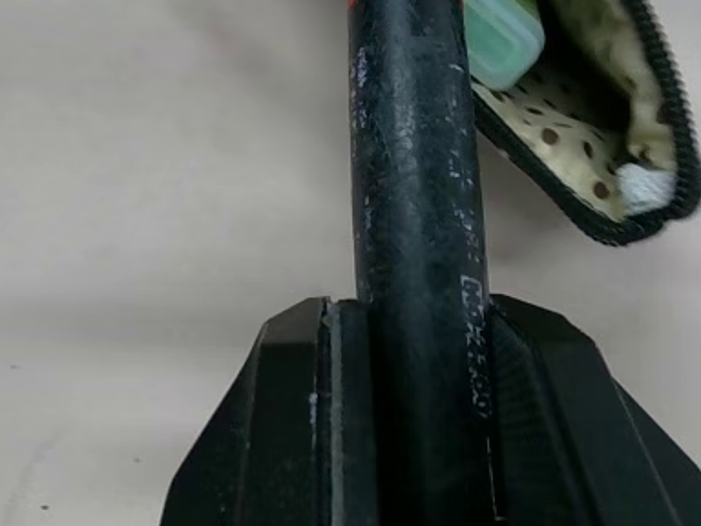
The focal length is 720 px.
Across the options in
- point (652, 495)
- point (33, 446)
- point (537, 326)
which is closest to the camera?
point (652, 495)

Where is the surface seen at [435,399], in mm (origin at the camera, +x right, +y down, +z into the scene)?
(9, 15, 81)

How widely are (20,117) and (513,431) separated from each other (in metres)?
0.15

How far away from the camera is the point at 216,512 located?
0.06m

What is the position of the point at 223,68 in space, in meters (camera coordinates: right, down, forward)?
(-0.034, -0.052, 0.192)

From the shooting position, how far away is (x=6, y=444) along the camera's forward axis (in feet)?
0.52

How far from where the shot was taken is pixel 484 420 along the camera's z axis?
8.1 centimetres

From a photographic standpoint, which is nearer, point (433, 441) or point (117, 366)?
point (433, 441)

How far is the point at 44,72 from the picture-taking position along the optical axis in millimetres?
180

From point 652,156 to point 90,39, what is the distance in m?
0.14

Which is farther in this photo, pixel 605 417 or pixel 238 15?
pixel 238 15

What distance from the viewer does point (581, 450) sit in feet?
0.21

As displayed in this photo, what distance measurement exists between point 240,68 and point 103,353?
8.3 centimetres

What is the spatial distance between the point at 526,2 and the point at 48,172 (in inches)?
4.84

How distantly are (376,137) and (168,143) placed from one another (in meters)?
0.10

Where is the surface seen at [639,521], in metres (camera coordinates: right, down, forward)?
(0.023, 0.021, 0.059)

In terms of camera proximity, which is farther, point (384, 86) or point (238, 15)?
point (238, 15)

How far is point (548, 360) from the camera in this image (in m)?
0.07

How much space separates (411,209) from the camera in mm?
91

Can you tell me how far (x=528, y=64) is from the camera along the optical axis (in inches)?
6.80

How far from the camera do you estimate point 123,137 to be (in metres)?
0.18

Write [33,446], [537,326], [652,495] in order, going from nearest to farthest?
1. [652,495]
2. [537,326]
3. [33,446]

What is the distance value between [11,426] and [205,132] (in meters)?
0.09
